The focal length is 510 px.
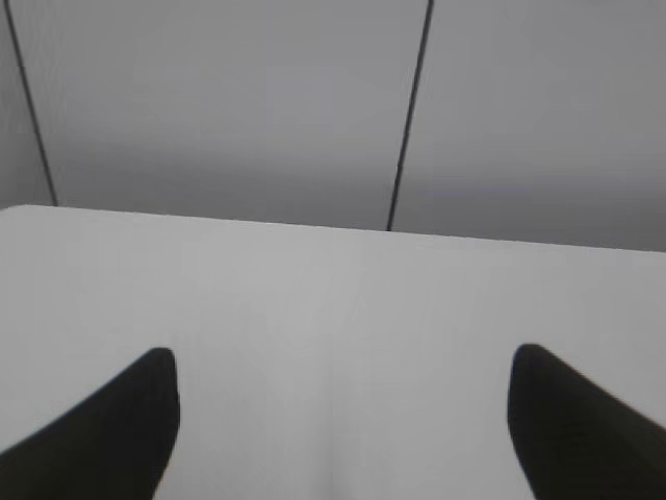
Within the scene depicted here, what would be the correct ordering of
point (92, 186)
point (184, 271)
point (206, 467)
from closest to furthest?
1. point (206, 467)
2. point (184, 271)
3. point (92, 186)

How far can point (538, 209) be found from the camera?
596 millimetres

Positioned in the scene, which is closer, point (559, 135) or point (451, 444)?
point (451, 444)

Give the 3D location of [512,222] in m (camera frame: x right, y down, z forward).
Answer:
(0.212, -0.012, 0.606)

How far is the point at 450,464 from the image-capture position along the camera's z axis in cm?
29.5

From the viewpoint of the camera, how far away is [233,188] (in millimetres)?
576

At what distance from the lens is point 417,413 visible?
32.2 centimetres

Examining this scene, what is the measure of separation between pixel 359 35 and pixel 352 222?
21.5 cm

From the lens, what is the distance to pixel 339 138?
0.539 meters

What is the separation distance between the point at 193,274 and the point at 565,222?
0.437 meters

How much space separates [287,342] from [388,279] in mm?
112

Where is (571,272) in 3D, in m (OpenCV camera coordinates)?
(0.219, 0.036, 0.472)

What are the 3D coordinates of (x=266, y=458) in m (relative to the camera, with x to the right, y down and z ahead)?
(-0.036, 0.124, 0.284)

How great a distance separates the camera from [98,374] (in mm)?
321

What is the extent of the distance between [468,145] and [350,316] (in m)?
0.257

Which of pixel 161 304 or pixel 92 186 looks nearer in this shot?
pixel 161 304

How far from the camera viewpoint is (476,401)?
33.6 cm

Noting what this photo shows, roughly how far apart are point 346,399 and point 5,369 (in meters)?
0.210

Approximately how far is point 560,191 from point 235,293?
1.287 feet

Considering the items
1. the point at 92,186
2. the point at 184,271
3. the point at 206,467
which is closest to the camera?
the point at 206,467

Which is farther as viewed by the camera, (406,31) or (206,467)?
(406,31)

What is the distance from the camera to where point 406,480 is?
0.281 metres

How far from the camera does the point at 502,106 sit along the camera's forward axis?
1.706 feet
